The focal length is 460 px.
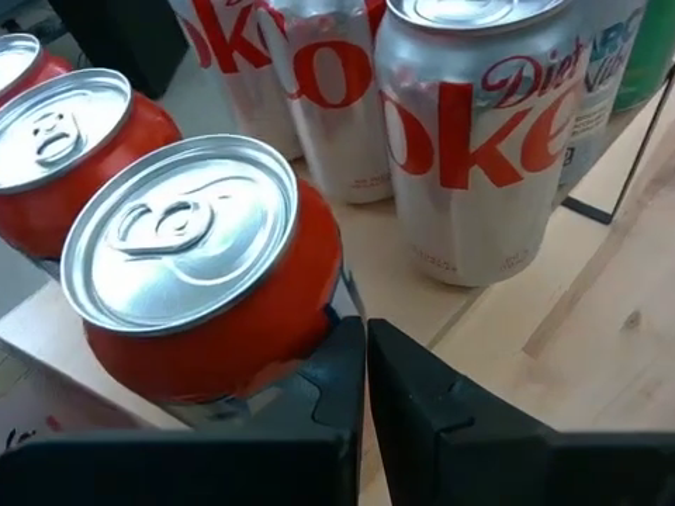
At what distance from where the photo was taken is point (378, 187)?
23.7cm

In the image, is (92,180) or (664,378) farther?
(664,378)

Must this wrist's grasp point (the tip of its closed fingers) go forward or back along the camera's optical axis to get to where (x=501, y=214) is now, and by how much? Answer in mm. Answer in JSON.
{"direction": "forward", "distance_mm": 54}

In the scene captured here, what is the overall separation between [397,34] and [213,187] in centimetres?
7.4

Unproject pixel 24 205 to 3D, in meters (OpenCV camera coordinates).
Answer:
(-0.085, -0.013, 0.121)

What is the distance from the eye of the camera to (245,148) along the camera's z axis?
0.106 m

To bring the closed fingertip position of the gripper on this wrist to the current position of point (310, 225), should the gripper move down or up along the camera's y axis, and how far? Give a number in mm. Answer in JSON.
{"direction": "up", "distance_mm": 26}

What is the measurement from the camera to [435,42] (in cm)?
12.5

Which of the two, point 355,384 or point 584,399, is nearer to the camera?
point 355,384

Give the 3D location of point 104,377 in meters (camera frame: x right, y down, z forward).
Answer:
(-0.116, 0.062, 0.221)

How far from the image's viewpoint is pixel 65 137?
0.126 metres

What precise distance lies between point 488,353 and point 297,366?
278mm

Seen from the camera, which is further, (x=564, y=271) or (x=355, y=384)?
(x=564, y=271)

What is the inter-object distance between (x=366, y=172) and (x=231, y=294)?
0.524 ft

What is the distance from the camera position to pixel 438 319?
0.668ft

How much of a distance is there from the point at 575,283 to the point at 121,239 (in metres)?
0.351

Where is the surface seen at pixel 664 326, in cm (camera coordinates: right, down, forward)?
(23.1, 5.2, 32.6)

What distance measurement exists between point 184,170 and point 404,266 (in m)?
0.138

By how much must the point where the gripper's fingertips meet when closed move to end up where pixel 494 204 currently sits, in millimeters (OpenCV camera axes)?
(47, -37, 49)

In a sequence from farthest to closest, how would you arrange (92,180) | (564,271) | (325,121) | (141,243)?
(564,271) → (325,121) → (92,180) → (141,243)

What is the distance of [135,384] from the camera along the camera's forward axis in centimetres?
9.2

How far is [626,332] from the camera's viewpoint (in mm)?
329

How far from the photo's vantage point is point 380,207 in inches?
9.80

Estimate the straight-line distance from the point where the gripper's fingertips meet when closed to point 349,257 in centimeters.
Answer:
12.5

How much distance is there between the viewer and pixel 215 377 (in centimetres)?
8.7

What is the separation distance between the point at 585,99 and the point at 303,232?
156 mm

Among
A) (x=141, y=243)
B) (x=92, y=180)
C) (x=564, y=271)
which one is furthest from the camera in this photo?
(x=564, y=271)
